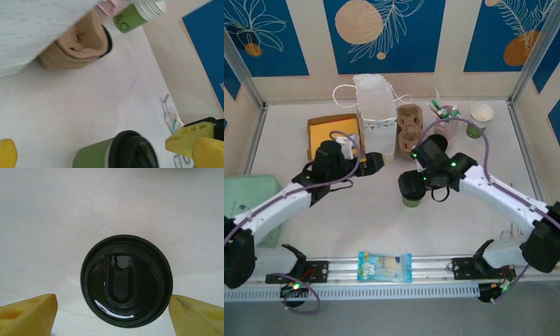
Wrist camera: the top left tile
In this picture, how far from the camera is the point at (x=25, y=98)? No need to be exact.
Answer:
260 mm
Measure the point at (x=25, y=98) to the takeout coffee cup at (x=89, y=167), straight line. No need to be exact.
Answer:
138 mm
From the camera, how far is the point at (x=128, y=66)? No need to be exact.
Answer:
514 mm
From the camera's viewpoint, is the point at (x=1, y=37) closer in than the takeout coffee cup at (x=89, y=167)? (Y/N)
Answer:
Y
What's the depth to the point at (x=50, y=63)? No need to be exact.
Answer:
260 mm
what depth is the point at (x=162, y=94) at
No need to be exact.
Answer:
617 mm
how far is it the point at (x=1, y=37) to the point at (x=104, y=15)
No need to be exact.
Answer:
282 mm
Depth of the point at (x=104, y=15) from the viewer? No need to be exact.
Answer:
390 mm
